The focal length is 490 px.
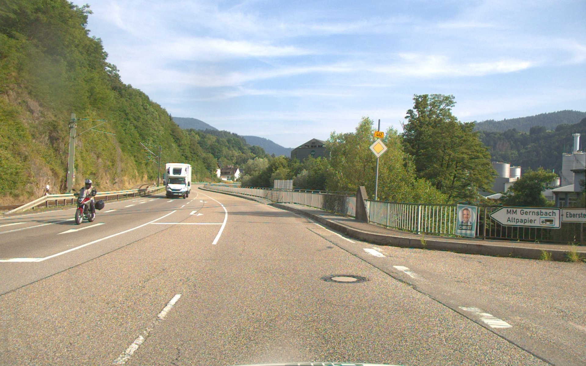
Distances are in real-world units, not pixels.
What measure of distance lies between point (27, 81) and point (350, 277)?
51.0m

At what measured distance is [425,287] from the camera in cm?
790

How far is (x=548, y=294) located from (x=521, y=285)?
0.82 meters

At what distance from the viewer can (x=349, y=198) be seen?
2407 centimetres

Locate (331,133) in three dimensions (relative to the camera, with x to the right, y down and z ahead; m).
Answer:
(1.93, -2.51, 28.08)

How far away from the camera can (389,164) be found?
81.6 ft

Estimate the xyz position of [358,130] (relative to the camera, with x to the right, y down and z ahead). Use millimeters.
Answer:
(3307, -2601, 27032)

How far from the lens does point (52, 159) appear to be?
4715 cm

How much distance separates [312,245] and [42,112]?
149ft

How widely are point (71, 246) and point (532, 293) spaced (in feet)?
35.3

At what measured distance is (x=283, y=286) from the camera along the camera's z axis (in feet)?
25.6

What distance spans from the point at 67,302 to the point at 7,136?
41.0 m

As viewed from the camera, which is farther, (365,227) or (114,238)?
(365,227)

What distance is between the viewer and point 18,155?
136 feet

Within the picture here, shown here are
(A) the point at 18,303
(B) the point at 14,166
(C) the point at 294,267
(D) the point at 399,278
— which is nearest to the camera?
(A) the point at 18,303

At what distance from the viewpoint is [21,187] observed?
39.0 metres

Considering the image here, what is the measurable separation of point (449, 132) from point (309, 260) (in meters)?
72.2

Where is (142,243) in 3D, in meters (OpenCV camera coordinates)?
(-4.29, 1.68, 13.59)

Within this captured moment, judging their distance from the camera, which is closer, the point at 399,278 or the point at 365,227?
the point at 399,278

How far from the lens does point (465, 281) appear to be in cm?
837

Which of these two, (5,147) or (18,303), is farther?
(5,147)

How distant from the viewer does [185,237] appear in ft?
51.2

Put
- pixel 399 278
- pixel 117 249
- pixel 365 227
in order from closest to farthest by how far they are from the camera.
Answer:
pixel 399 278, pixel 117 249, pixel 365 227
